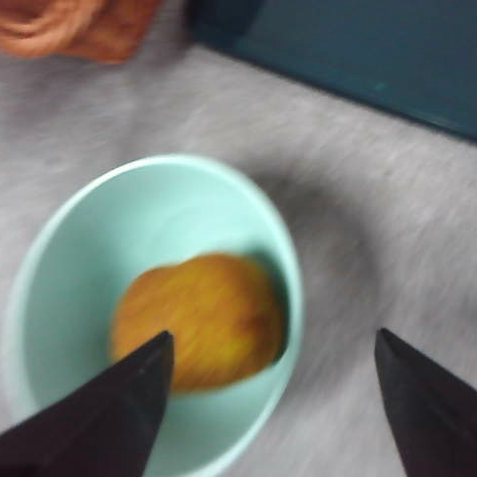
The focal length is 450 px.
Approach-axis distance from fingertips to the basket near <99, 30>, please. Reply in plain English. Counting only the direction the gripper points, the basket near <99, 30> is ahead of the jaw tips by 15.0 cm.
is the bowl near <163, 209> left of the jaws Yes.
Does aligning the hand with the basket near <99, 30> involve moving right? No.
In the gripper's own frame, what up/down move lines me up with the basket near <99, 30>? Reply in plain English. In the gripper's frame, the vertical correction needed to align with the basket near <99, 30> is 8.8 cm up.
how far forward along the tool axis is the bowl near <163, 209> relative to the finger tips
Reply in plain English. The bowl near <163, 209> lies ahead of the gripper tips, along the gripper axis, by 9.8 cm.
